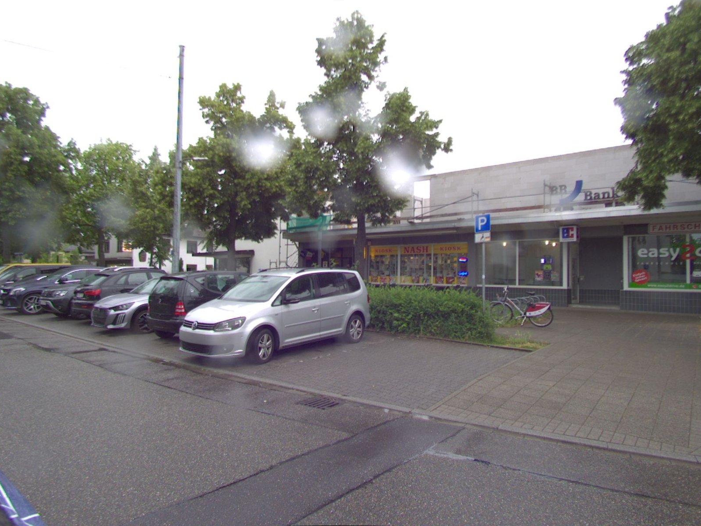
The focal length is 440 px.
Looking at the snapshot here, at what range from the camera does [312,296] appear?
29.9 feet

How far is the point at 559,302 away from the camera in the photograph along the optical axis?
61.3 ft

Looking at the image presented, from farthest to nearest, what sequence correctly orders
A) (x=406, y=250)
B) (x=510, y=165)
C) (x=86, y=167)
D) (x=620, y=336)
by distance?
(x=86, y=167)
(x=406, y=250)
(x=510, y=165)
(x=620, y=336)

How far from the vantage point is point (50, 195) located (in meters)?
32.3

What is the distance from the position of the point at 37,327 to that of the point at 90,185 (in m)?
24.2

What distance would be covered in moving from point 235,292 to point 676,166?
34.0 ft

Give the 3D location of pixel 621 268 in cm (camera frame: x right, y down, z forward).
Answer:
(1141, 21, 1872)

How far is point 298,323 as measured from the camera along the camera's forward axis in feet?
26.7

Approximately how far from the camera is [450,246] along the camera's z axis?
22.1 metres

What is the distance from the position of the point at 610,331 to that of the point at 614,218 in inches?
282

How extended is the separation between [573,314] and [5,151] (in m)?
30.7

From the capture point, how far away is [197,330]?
7342 millimetres

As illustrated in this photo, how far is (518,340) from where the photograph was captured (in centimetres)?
982

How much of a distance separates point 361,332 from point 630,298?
1289 cm

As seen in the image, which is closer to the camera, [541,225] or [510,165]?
[541,225]

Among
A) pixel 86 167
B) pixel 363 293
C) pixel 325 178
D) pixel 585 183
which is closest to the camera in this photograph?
pixel 363 293

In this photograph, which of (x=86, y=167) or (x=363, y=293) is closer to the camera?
(x=363, y=293)

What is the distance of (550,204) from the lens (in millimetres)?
18041

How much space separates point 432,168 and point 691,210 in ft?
29.4

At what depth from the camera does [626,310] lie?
56.2 feet

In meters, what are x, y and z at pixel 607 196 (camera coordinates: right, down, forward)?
(10.04, -2.54, 17.32)

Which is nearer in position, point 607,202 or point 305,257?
point 607,202

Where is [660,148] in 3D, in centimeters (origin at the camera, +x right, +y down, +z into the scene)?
(754, -271, 1079)
